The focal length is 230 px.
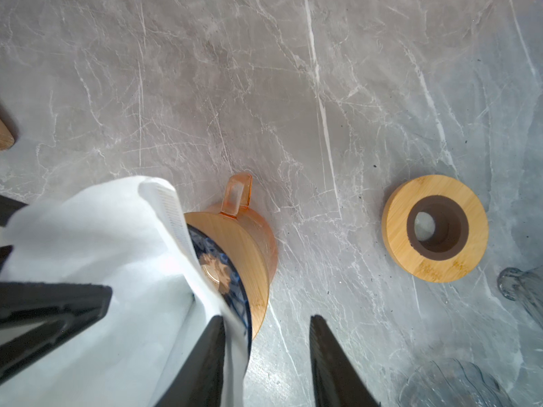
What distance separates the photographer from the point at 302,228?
258 millimetres

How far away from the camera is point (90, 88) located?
271 millimetres

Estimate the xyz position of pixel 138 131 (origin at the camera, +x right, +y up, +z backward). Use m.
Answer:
(-0.157, 0.080, -0.267)

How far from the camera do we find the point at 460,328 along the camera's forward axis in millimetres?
249

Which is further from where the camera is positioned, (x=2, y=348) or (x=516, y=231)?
(x=516, y=231)

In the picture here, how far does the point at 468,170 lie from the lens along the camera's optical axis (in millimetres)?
254

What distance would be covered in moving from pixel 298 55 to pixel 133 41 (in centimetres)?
20.0

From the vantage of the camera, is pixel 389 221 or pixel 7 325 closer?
pixel 7 325

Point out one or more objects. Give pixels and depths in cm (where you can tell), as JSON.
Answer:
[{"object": "bench", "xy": [305, 106], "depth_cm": 26.2}, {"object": "coffee filter", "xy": [111, 246]}]

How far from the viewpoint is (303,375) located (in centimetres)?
25.2

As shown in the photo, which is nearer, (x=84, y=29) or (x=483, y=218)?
(x=483, y=218)

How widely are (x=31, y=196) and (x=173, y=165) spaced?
0.173 meters

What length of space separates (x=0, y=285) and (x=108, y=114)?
264 mm

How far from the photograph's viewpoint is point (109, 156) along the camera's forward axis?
0.267 m

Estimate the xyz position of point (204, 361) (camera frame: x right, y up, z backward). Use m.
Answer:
(-0.019, -0.043, -0.068)

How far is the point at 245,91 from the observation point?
0.869 ft

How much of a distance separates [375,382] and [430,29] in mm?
376

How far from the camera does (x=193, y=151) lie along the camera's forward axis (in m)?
0.264
